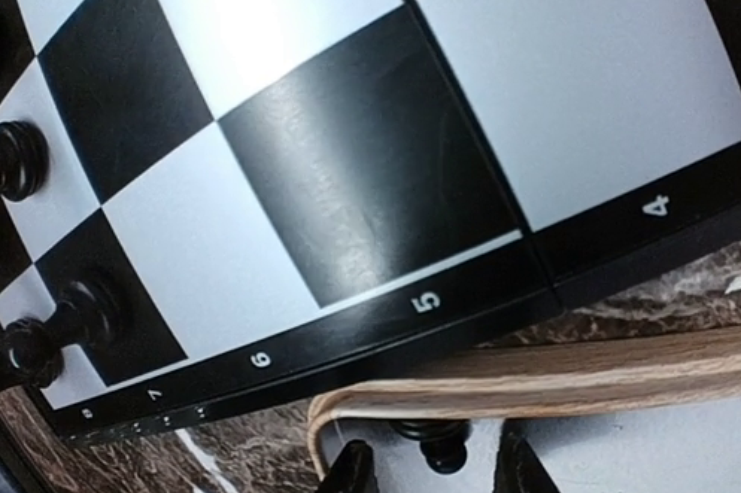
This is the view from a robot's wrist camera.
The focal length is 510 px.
Question: up/down in my cam frame to face the small black pawn at (11,164)
Answer in JSON.
Answer: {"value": "up"}

Question: The gripper must shift which way to line up with the small black pawn at (11,164), left or right? Answer in JSON.
Answer: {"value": "left"}

